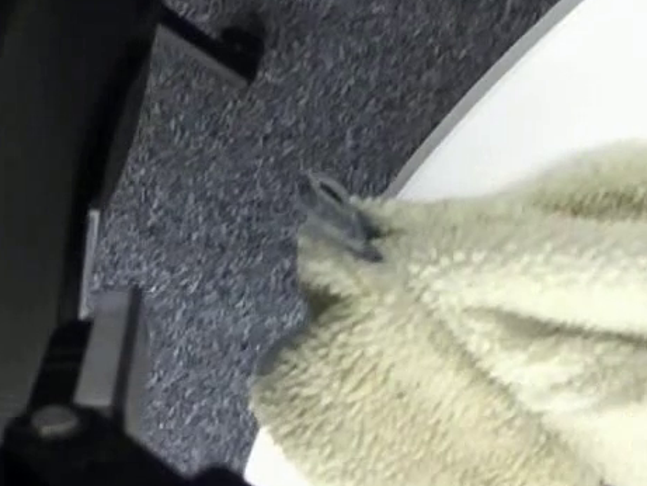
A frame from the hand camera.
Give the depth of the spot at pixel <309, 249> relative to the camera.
39.7 centimeters
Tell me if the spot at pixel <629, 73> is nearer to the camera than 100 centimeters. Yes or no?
yes
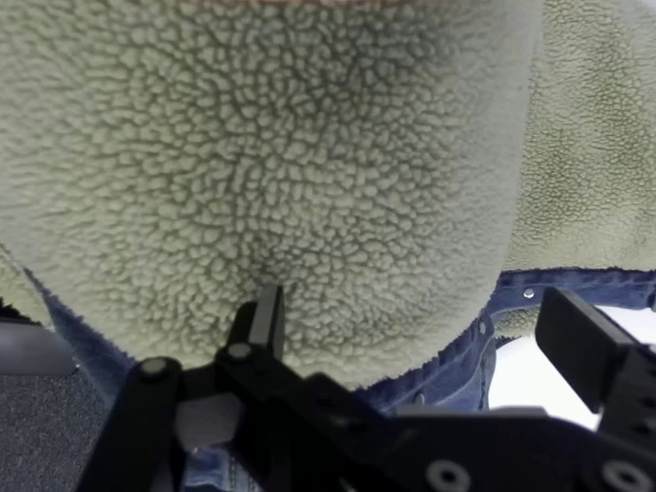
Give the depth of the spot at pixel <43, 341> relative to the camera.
52.4 centimeters
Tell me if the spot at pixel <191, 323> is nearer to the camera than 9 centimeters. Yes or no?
no
